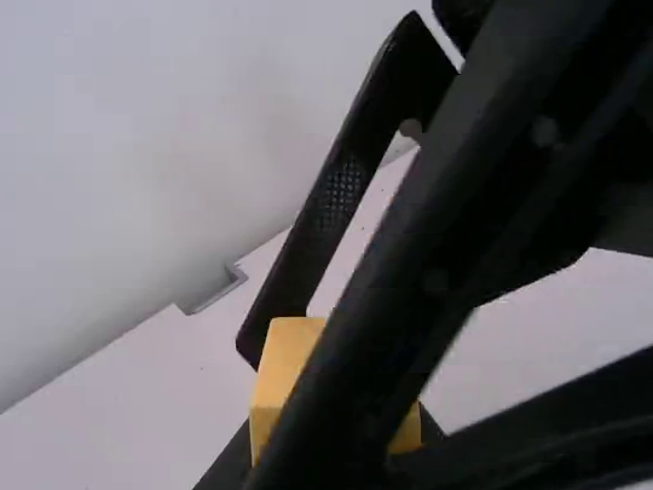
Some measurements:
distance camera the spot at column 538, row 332 It's 34.3 cm away.
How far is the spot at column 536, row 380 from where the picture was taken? Maybe 31.3 cm.
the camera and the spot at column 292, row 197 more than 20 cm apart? yep
